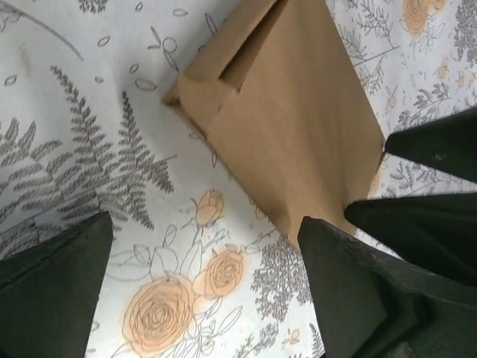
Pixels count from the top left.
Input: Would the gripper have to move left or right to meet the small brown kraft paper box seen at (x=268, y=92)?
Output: Right
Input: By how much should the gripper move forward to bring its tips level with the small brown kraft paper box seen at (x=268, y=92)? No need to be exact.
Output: 4 centimetres
